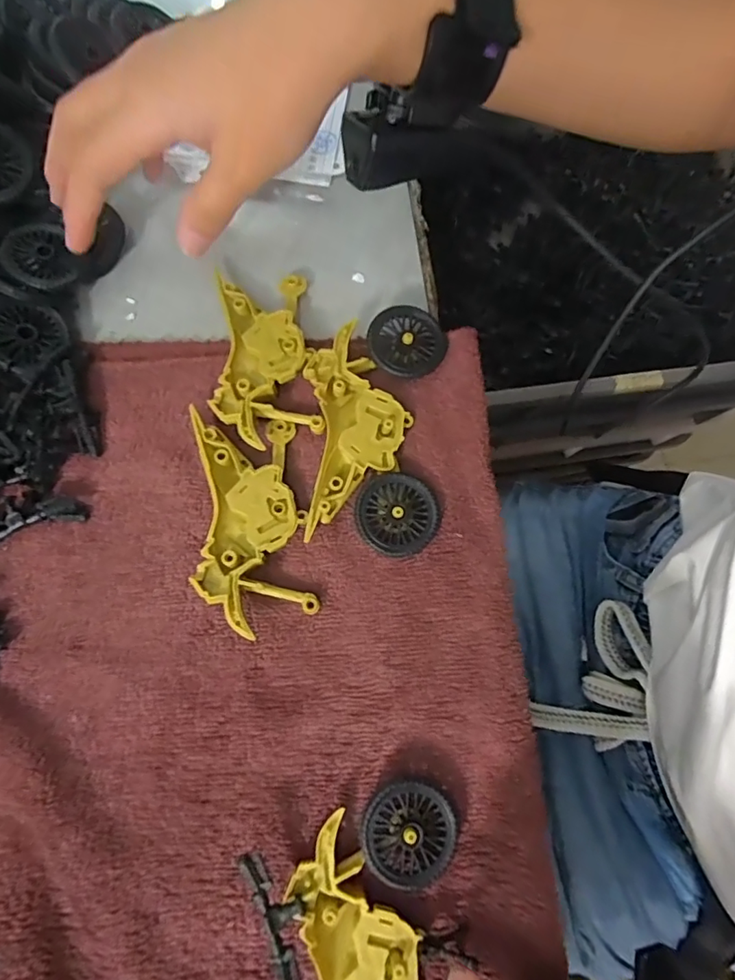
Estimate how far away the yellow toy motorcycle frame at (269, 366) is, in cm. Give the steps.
Opposite edges: (239, 288), (258, 450)
Physical size ≈ 8.1 cm
Size in pixels = √((258 - 239)² + (450 - 288)²) = 163 px
Focal length ≈ 510 px
Depth = focal length · physical size / size in pixels = 510 · 8.1 / 163 = 25.3 cm
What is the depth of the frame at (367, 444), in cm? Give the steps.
Opposite edges: (435, 322), (305, 542)
Physical size ≈ 12.2 cm
Size in pixels = √((435 - 305)² + (542 - 322)²) = 256 px
Depth = focal length · physical size / size in pixels = 510 · 12.2 / 256 = 24.3 cm
